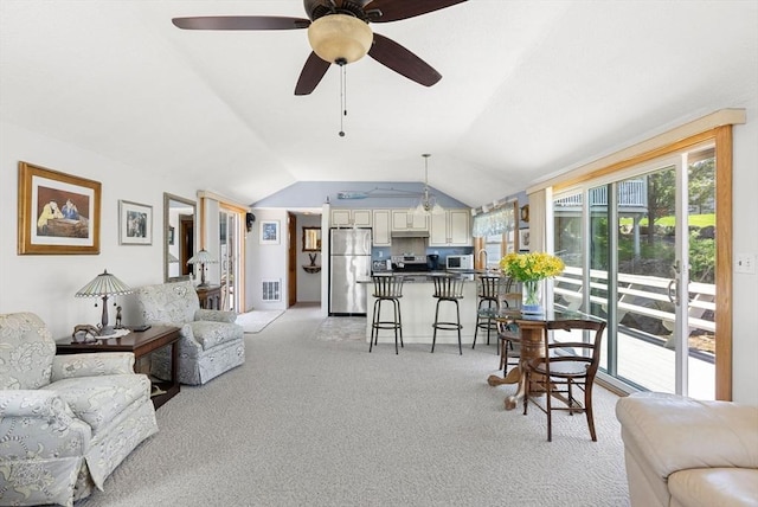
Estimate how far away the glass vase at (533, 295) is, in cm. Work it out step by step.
Opposite edges: (532, 280), (532, 314)
True size ~ 28.0 cm
Size in the image = 314 - 280 = 34 px
Focal length ~ 360 px
Distance from the camera = focal length * true size / size in the image = 360 * 28.0 / 34 = 296.5 cm
